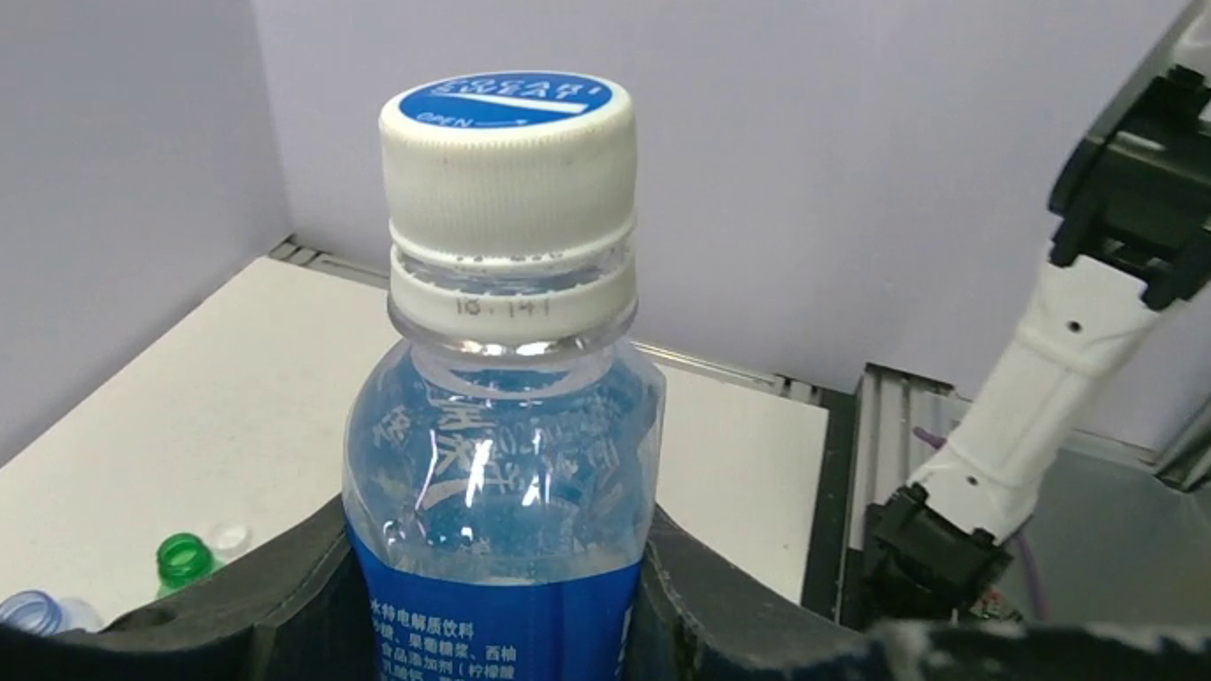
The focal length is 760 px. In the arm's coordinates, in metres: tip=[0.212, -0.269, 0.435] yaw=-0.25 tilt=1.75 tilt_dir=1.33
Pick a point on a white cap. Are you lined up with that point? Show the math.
White cap: at (507, 143)
Spot straight below the gripper: below the image
Gap right in the image ~ -0.001 m
Gap up in the image ~ -0.029 m (measured parallel to the ground, though from here the point appears above the landing spot)
Image right, in the arm's axes = (cos(yaw), sin(yaw)) = (cos(-0.25), sin(-0.25)) = (0.969, -0.247)
Image up, in the arm's axes = (-sin(yaw), cos(yaw)) = (0.247, 0.969)
Move = gap right * image right + gap up * image up = -0.001 * (0.969, -0.247) + (-0.029) * (0.247, 0.969) = (-0.008, -0.028) m
Goal = tip + move = (0.212, -0.269) + (-0.008, -0.028) = (0.204, -0.297) m
Length of the move = sqrt((-0.008)**2 + (-0.028)**2) = 0.029 m
Lined up (within 0.02 m)? 0.029 >= 0.02, so no
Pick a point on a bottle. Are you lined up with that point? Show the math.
Bottle: at (502, 433)
Spot straight below the gripper: below the image
Gap right in the image ~ 0.000 m
Gap up in the image ~ -0.036 m (measured parallel to the ground, though from here the point appears above the landing spot)
Image right, in the arm's axes = (cos(yaw), sin(yaw)) = (cos(-0.25), sin(-0.25)) = (0.969, -0.247)
Image up, in the arm's axes = (-sin(yaw), cos(yaw)) = (0.247, 0.969)
Move = gap right * image right + gap up * image up = 0.000 * (0.969, -0.247) + (-0.036) * (0.247, 0.969) = (-0.009, -0.035) m
Goal = tip + move = (0.212, -0.269) + (-0.009, -0.035) = (0.203, -0.304) m
Length of the move = sqrt((-0.009)**2 + (-0.035)**2) = 0.036 m
Lined up (within 0.02 m)? 0.036 >= 0.02, so no
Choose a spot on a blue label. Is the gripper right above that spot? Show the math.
Blue label: at (518, 99)
Spot straight below the gripper: below the image
Gap right in the image ~ 0.000 m
Gap up in the image ~ -0.019 m (measured parallel to the ground, though from here the point appears above the landing spot)
Image right, in the arm's axes = (cos(yaw), sin(yaw)) = (cos(-0.25), sin(-0.25)) = (0.969, -0.247)
Image up, in the arm's axes = (-sin(yaw), cos(yaw)) = (0.247, 0.969)
Move = gap right * image right + gap up * image up = 0.000 * (0.969, -0.247) + (-0.019) * (0.247, 0.969) = (-0.005, -0.018) m
Goal = tip + move = (0.212, -0.269) + (-0.005, -0.018) = (0.207, -0.287) m
Length of the move = sqrt((-0.005)**2 + (-0.018)**2) = 0.019 m
Lined up (within 0.02 m)? 0.019 < 0.02, so yes
